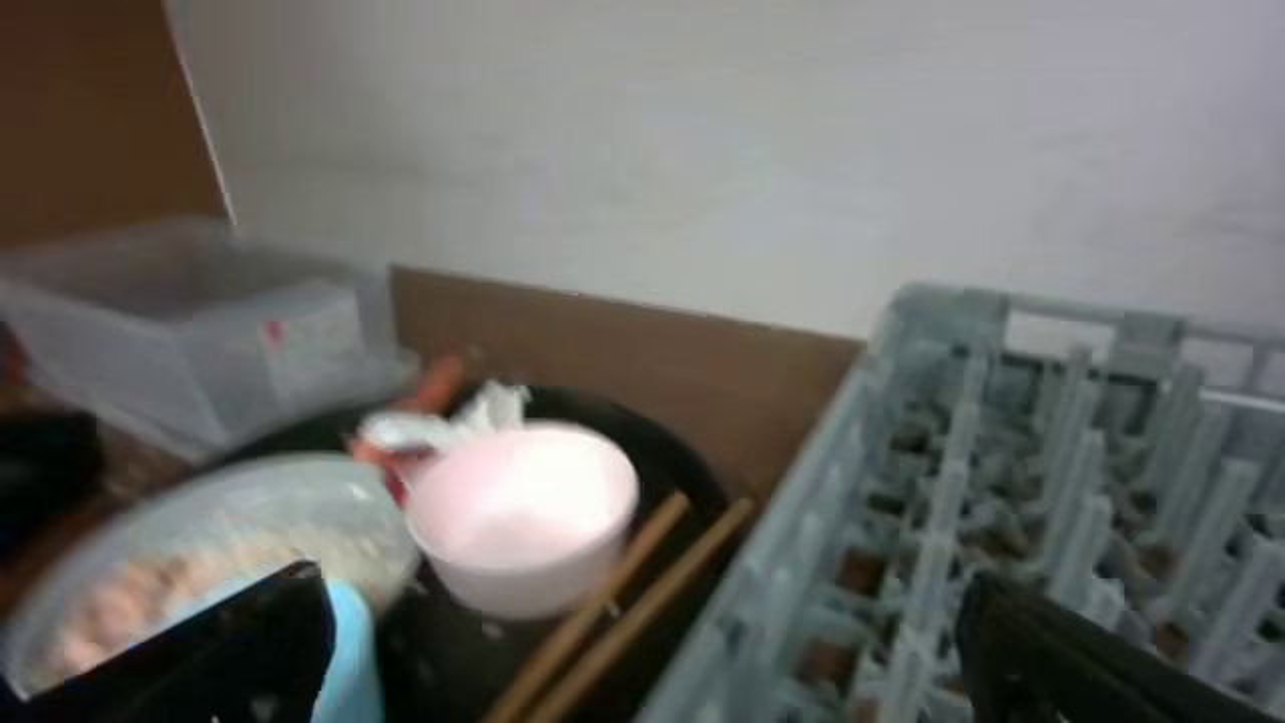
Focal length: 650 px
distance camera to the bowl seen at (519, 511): 39 centimeters
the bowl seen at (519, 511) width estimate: 11 centimeters
